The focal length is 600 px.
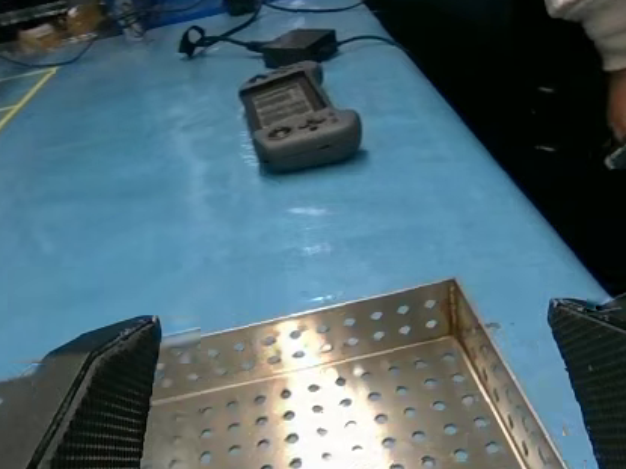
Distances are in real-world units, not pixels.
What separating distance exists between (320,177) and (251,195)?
57 millimetres

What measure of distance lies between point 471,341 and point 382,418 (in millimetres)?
56

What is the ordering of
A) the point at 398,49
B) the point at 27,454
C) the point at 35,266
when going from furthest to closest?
the point at 398,49 → the point at 35,266 → the point at 27,454

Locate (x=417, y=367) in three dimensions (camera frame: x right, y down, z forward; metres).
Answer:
(0.052, 0.066, 0.297)

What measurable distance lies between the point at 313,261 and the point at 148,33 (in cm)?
72.7

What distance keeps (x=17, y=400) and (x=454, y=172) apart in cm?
41.2

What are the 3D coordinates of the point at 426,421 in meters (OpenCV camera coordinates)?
(0.051, 0.086, 0.270)

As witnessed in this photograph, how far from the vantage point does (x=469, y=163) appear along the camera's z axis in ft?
1.515

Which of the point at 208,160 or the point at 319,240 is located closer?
the point at 319,240

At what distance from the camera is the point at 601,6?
531 millimetres

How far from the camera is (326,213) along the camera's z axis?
0.434 meters

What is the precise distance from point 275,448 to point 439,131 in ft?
1.077

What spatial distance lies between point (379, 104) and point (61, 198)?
1.016 feet

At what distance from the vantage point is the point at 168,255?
423mm

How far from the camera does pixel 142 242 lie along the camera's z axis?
1.455ft

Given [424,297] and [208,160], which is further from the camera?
[208,160]

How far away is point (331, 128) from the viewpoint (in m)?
0.465

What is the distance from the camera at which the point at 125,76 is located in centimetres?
81.5

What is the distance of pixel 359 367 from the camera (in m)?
0.302

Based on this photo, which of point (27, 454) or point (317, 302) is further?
point (317, 302)

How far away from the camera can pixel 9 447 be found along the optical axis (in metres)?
0.065

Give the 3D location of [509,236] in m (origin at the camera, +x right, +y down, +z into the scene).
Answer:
(0.125, 0.001, 0.384)

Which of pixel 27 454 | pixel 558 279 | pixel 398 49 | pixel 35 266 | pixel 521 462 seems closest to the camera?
pixel 27 454
